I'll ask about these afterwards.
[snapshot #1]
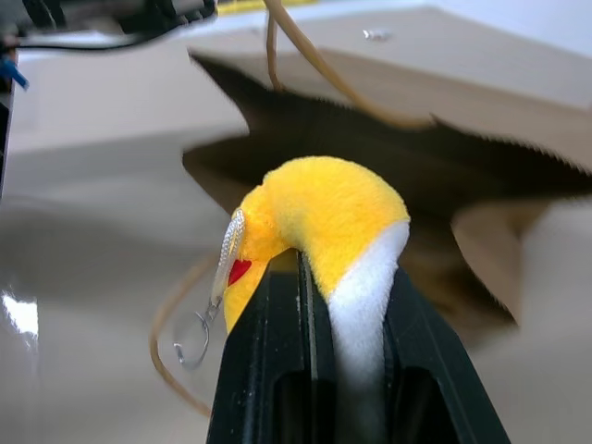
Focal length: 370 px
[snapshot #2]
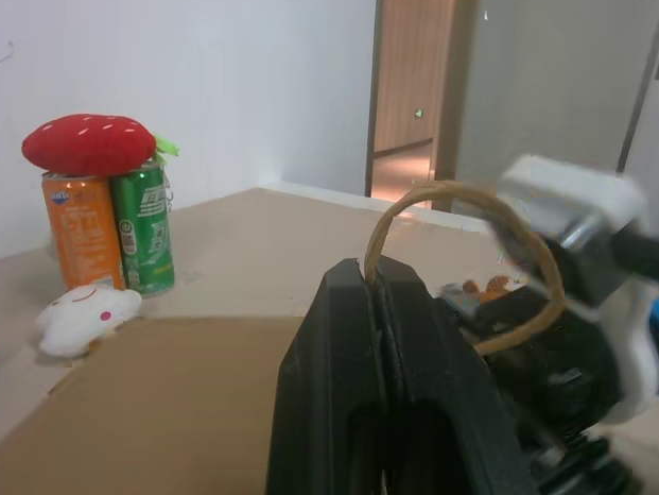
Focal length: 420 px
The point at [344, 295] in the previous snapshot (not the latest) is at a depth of 6 cm.
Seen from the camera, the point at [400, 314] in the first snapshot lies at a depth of 6 cm.
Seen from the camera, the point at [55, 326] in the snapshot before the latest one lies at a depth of 19 cm.
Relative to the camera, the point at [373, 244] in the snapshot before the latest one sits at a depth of 7 cm.
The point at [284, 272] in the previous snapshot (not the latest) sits 8 cm from the camera.
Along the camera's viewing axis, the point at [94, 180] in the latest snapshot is 40 cm out.
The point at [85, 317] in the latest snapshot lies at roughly 37 cm from the camera.
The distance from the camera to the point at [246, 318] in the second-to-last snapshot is 7 cm.
